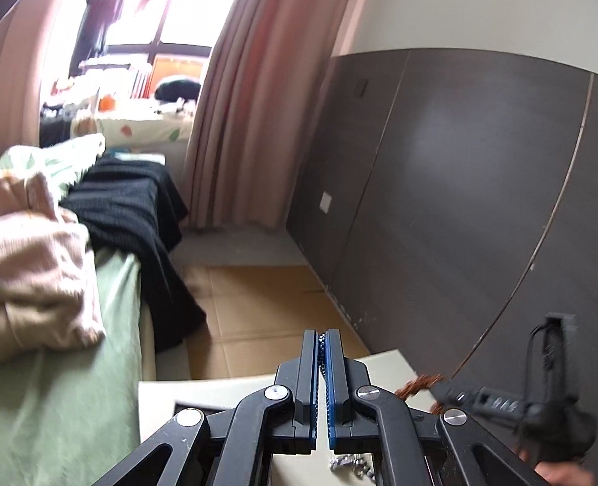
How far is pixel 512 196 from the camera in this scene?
1.839 ft

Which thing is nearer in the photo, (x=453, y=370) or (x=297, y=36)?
(x=453, y=370)

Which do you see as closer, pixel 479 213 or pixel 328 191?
pixel 479 213

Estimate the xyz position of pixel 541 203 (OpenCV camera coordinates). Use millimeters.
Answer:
(577, -110, 481)

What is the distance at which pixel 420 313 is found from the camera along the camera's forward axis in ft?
2.740

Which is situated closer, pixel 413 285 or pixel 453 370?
pixel 453 370

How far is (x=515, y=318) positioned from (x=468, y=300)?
157 millimetres

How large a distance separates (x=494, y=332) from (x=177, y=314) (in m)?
0.921

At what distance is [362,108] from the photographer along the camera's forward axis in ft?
3.822

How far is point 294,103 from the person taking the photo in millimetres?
1420

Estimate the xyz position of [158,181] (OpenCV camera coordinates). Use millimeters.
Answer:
(-546, -245, 971)

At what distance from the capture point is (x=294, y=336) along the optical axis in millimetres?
1059

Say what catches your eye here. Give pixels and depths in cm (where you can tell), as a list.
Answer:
- dark wardrobe wall (476,199): 66.7 cm
- brown bracelet (418,384)
- bed (66,379)

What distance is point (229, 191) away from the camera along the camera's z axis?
5.165 ft

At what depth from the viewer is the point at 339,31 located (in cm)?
130.3

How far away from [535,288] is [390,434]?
694mm

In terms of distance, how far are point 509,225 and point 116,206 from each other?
1005mm

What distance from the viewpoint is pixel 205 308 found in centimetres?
108.0
